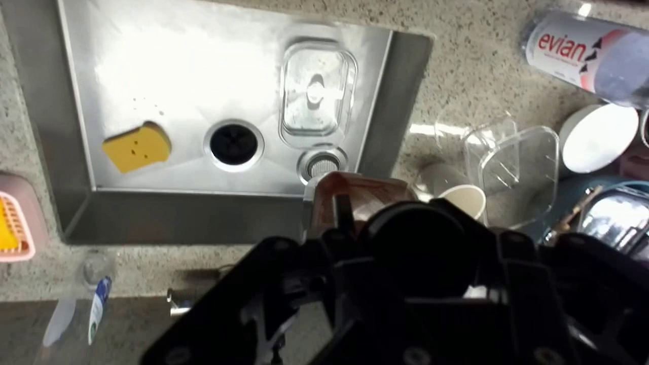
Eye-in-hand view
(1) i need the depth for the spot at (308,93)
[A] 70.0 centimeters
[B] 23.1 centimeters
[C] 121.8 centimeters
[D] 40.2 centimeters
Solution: [A] 70.0 centimeters
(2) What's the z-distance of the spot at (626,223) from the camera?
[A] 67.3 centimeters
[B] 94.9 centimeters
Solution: [A] 67.3 centimeters
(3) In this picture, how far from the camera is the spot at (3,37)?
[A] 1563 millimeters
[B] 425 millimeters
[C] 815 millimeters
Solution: [B] 425 millimeters
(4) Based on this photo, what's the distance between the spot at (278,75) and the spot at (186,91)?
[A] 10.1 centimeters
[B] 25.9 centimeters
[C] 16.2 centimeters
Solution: [C] 16.2 centimeters
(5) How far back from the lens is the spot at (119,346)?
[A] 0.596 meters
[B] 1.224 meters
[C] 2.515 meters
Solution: [A] 0.596 meters
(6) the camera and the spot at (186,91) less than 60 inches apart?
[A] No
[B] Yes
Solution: [B] Yes
